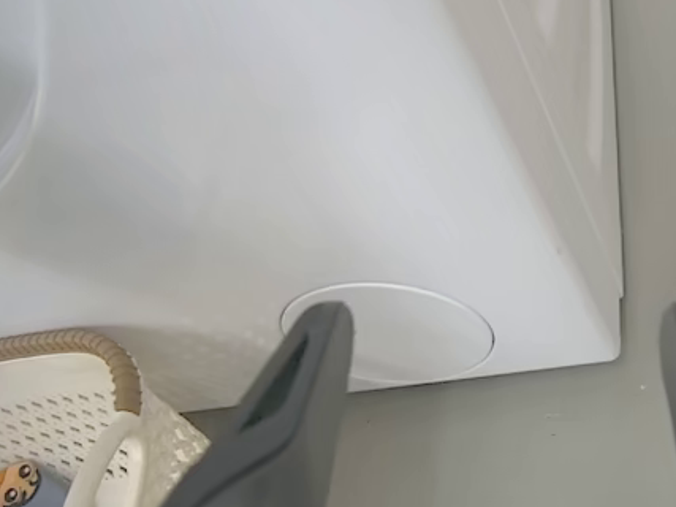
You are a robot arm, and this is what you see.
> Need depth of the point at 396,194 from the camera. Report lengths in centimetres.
29.8
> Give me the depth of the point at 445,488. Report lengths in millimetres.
425
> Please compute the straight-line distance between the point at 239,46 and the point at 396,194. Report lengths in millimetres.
85
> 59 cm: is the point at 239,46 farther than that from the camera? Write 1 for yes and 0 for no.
0
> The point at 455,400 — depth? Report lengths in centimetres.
44.8
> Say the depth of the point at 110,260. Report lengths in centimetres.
37.1
